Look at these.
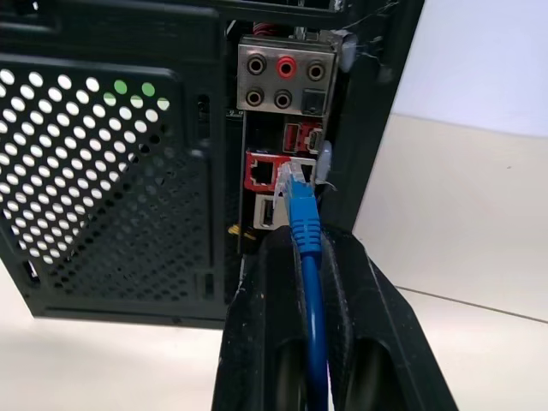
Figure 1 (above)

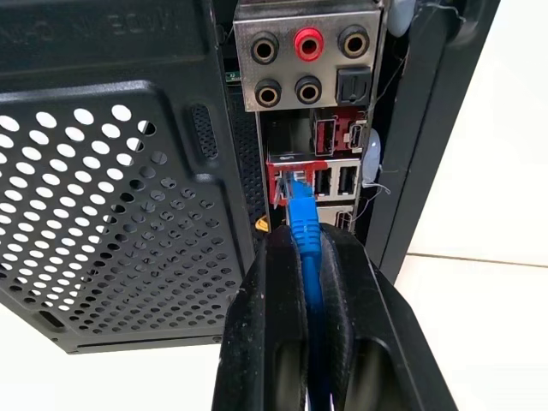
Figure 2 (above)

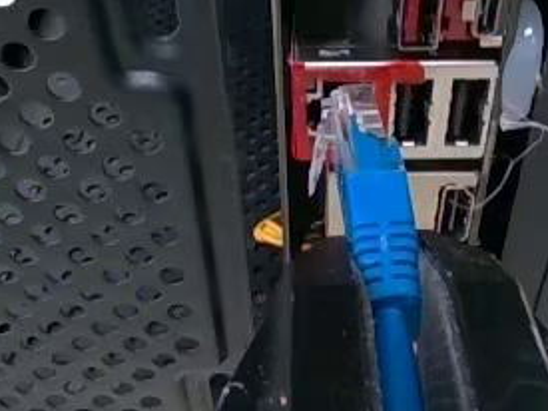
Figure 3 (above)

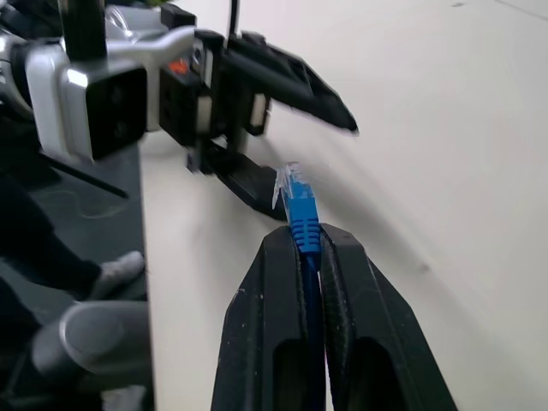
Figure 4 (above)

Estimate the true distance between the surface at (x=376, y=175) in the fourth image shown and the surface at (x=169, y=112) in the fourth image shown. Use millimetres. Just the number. 141
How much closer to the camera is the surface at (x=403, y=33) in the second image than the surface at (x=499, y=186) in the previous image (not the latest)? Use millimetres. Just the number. 47
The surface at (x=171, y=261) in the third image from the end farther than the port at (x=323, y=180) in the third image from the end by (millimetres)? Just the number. 23
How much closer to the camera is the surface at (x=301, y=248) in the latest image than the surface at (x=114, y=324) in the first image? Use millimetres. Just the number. 141
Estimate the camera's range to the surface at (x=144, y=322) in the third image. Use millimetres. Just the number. 154
